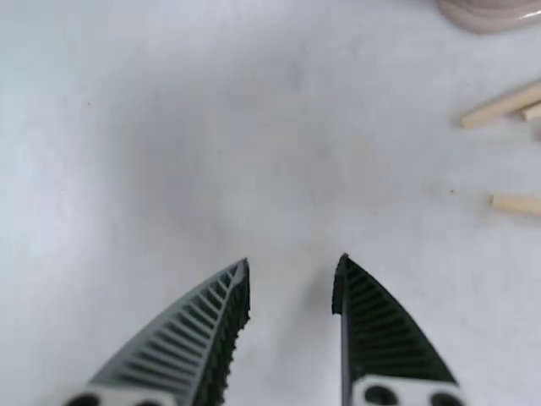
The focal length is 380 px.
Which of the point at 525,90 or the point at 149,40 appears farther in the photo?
the point at 149,40

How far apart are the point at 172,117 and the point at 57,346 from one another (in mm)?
139

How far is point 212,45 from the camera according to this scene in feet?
0.638

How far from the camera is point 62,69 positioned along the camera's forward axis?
22.6 cm

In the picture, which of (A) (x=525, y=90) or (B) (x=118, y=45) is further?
(B) (x=118, y=45)

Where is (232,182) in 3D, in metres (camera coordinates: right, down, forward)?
(-0.018, -0.010, 0.184)

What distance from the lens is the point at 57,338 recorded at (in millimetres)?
209

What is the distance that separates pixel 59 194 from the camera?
216mm

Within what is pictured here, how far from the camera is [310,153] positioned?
0.567 ft

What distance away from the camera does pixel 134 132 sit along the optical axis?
0.668 feet

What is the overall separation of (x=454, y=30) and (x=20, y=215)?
0.245m

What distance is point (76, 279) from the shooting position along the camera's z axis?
0.683 feet

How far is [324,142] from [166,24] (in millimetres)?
109

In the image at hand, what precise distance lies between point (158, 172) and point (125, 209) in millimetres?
27

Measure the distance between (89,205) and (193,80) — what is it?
0.088 metres

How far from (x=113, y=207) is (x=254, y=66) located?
0.340 ft

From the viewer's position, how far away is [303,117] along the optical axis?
6.91 inches

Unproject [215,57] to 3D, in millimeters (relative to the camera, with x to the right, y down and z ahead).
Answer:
(-27, -74, 193)

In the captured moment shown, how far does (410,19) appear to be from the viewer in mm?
165

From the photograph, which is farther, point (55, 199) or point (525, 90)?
point (55, 199)

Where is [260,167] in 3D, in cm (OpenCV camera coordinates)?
(-0.4, -1.7, 18.0)
